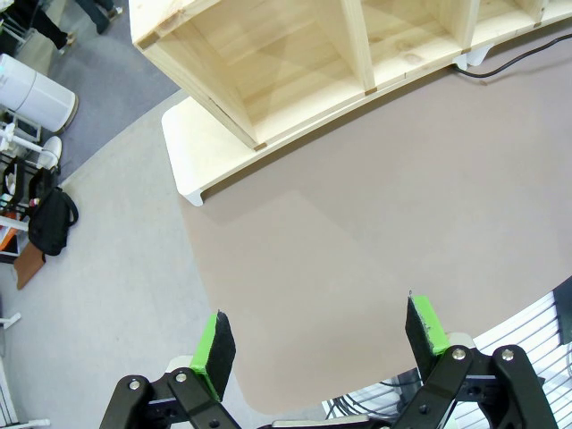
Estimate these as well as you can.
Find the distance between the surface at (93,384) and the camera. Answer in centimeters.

~157.1 cm.

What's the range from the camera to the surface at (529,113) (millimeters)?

~423 mm.

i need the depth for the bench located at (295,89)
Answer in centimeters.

~48.5 cm.

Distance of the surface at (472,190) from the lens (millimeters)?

~441 mm.

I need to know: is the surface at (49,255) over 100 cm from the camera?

Yes.

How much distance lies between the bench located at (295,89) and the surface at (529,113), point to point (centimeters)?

~40.9 cm.

